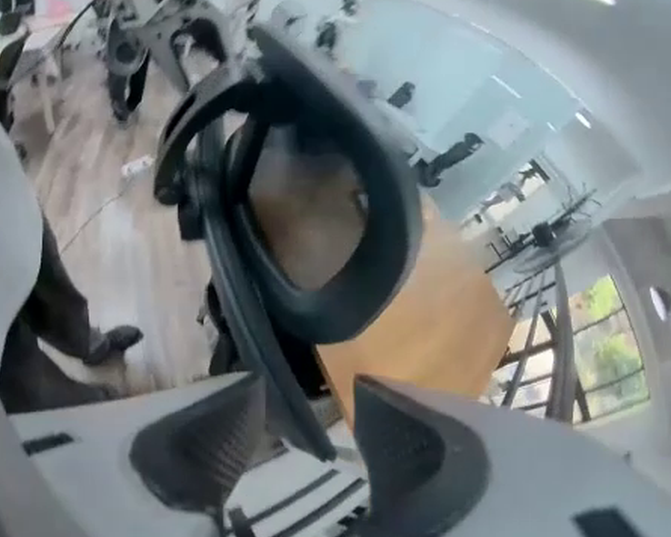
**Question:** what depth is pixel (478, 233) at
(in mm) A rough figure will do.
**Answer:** 4000 mm.

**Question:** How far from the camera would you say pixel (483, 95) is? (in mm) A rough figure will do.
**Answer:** 2310 mm.

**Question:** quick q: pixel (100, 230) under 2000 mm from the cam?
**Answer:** Yes.

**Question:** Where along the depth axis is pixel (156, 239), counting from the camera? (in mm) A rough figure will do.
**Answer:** 1083 mm.

